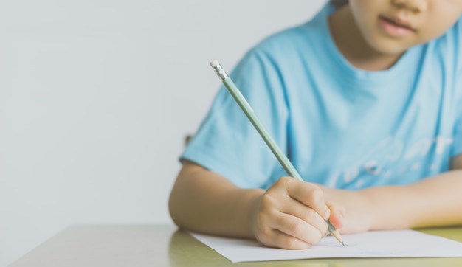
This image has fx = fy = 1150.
Q: What is the longest measurement of the pencil at column 263, row 132, in inches?
A: 6.9 inches
Q: Give me the width of the pencil at column 263, row 132, please. Give it in inches.
A: 0.2 inches
Q: Checking: how far is the pencil at column 263, row 132 from my camera right now, in inches?
A: 35.2 inches
